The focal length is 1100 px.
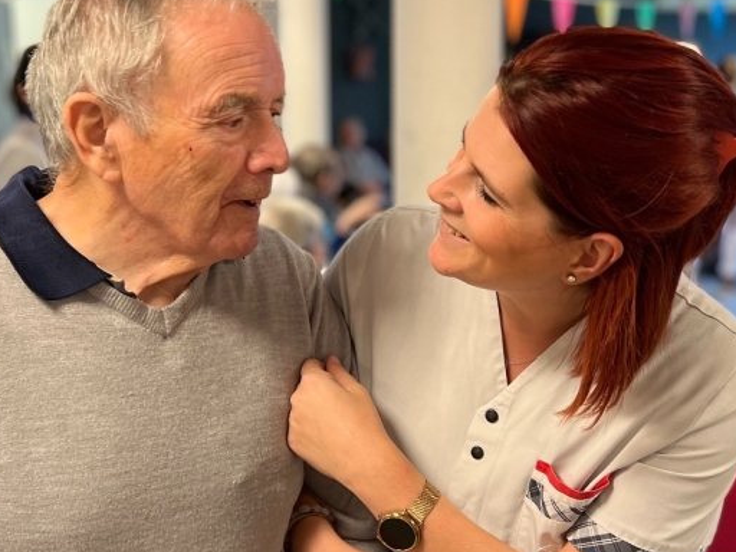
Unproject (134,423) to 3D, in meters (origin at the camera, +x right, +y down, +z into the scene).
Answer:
(-0.23, 0.14, 1.06)

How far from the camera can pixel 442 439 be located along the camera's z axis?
49.3 inches

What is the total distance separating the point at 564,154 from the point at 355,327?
1.21 ft

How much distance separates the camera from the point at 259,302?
1194 mm

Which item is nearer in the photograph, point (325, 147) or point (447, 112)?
point (447, 112)

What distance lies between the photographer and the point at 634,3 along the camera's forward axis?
37.4ft

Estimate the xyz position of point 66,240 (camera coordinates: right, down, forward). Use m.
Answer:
(-0.30, -0.03, 1.08)

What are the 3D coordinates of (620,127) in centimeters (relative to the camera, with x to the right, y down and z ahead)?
(24, -14, 104)

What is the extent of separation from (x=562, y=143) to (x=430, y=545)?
1.39ft

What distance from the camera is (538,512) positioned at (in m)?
1.20

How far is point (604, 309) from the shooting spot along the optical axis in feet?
3.73

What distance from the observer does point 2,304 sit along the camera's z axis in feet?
3.38

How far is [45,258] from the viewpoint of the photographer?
106 centimetres

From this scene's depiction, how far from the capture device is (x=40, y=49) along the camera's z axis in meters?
1.08

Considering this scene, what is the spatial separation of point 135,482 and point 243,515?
0.13 meters

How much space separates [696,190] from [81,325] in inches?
24.0

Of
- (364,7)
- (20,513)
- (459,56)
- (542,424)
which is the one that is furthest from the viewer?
(364,7)

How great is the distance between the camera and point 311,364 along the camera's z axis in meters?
1.21

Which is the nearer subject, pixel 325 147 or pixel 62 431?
pixel 62 431

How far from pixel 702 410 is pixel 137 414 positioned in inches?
22.8

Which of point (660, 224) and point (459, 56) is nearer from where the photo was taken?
point (660, 224)

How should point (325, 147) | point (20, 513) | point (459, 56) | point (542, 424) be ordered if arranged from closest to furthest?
point (20, 513) → point (542, 424) → point (459, 56) → point (325, 147)

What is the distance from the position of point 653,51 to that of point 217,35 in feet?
1.36
